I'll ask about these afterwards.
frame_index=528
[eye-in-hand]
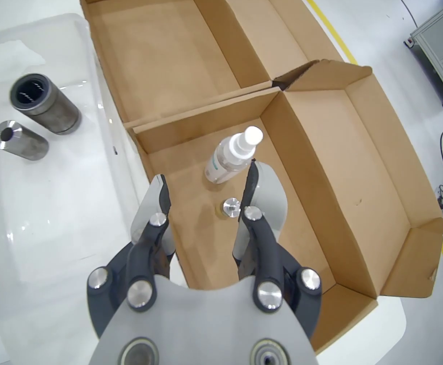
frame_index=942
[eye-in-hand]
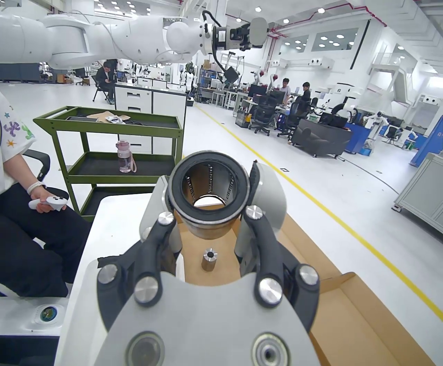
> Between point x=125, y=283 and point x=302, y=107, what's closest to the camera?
point x=125, y=283
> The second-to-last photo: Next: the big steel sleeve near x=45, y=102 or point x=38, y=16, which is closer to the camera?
the big steel sleeve near x=45, y=102
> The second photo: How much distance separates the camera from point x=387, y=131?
449.3 centimetres
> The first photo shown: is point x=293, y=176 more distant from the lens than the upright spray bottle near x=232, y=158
yes
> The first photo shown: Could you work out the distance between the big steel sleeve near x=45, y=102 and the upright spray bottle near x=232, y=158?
22.2 centimetres
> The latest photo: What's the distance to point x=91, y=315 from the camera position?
31.5 centimetres
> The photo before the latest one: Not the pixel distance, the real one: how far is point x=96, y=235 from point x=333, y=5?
229.7 centimetres
